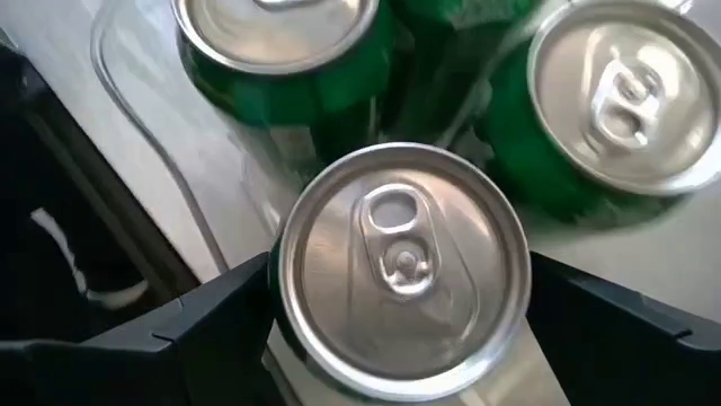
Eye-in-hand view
(1) For the spot at pixel (34,134) and the spot at pixel (404,200), which is farther from the camera?
Solution: The spot at pixel (34,134)
(2) Do you think the spot at pixel (638,80) or the spot at pixel (171,315) is closer to the camera?
Solution: The spot at pixel (171,315)
(3) What's the as-the-crow-flies distance from the spot at pixel (404,200) to the spot at pixel (638,80)? Roughly is fine.
Solution: Approximately 0.07 m
(4) Find the depth of the spot at pixel (367,271). Roughly is fine.
Solution: Approximately 0.08 m
(5) Which is closer to where the photo was taken from, the spot at pixel (542,121) or the spot at pixel (193,332)?
Solution: The spot at pixel (193,332)
(6) The spot at pixel (542,121) is how far from the spot at pixel (171,315)? Roughly is fine.
Solution: Approximately 0.09 m
(7) What is the true 3D distance from the spot at pixel (193,332) to the spot at pixel (34,134)? Roughly is fine.
Solution: Approximately 0.24 m
